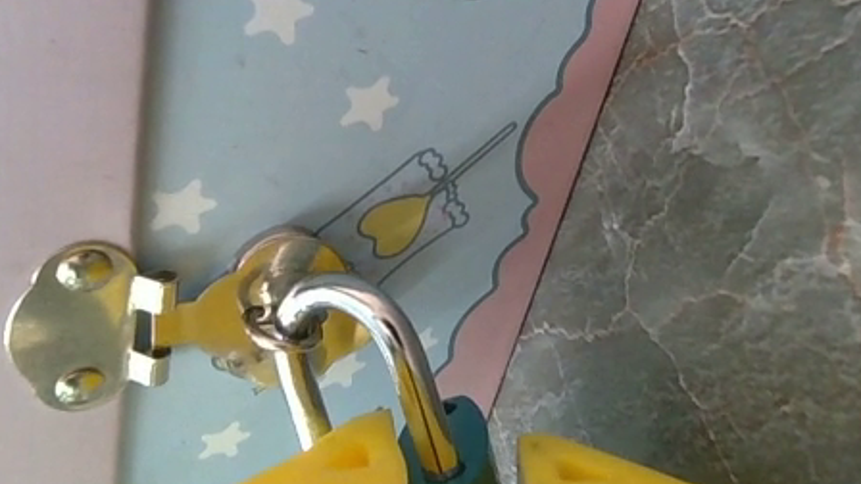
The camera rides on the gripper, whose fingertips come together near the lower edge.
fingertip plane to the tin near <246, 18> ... 0.5 in
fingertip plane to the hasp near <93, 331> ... 0.2 in
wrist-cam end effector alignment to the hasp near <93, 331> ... 1.9 in left, 0.7 in up
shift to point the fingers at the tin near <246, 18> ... 1.0 in left, 2.1 in up
